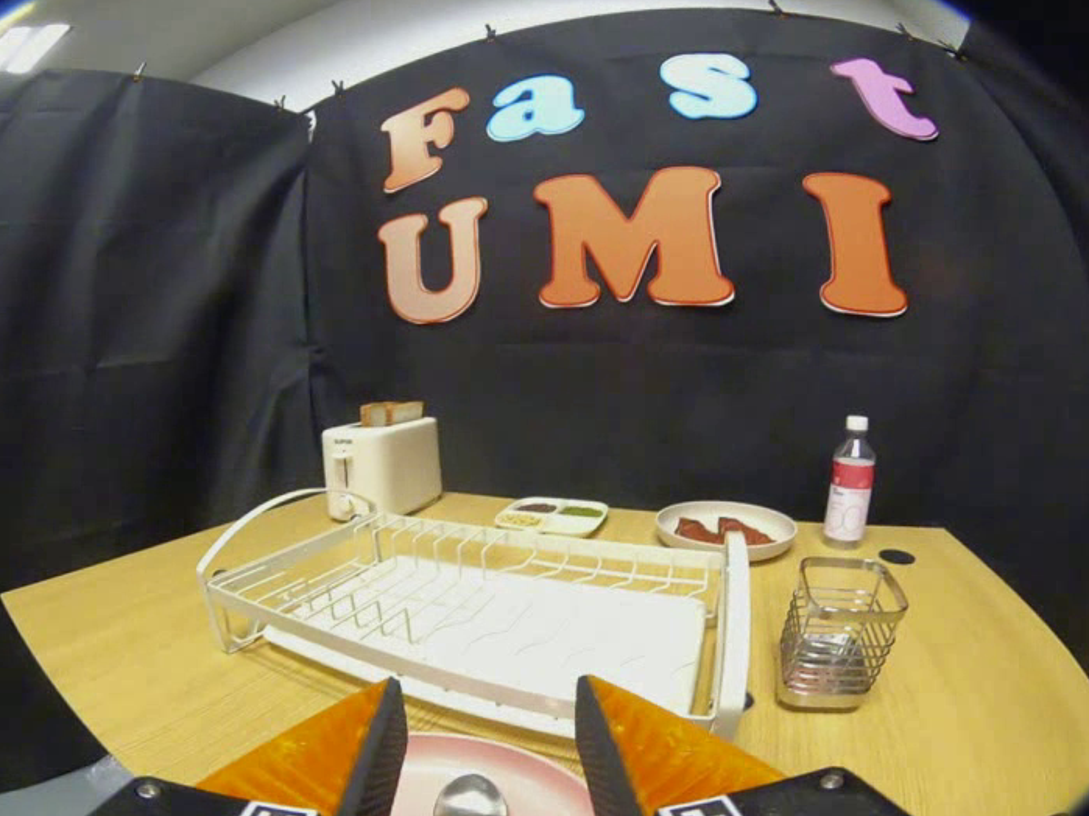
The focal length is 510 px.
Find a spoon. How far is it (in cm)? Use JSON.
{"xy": [468, 813], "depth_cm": 19.0}
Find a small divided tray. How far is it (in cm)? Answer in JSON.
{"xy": [550, 514], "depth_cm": 70.3}
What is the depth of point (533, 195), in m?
0.796
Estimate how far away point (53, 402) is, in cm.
68.7
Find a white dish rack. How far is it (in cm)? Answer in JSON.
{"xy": [472, 622], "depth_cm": 40.1}
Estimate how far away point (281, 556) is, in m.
0.412
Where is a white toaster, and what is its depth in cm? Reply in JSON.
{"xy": [382, 464], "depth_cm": 67.3}
